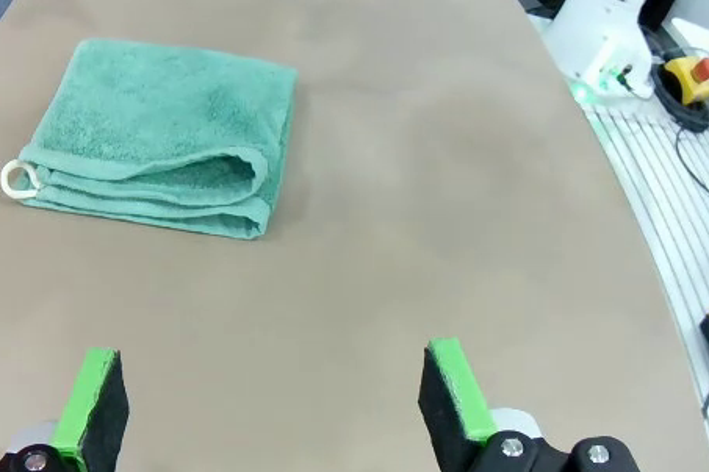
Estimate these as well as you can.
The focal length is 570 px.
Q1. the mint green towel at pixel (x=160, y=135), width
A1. About 18.1 centimeters.

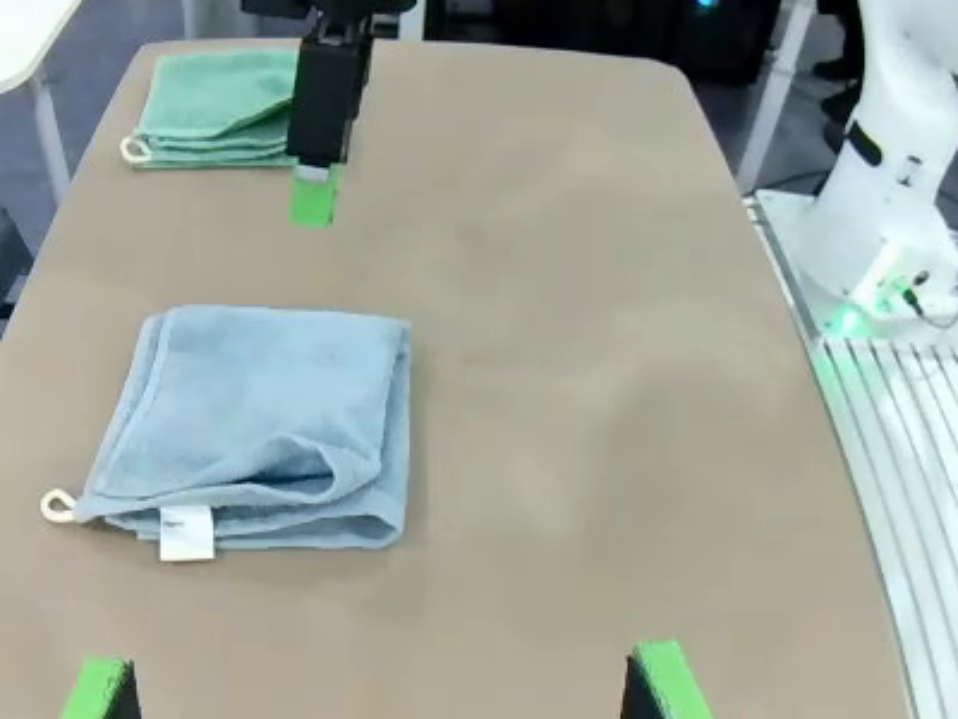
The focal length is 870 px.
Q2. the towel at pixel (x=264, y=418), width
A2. About 19.0 centimeters.

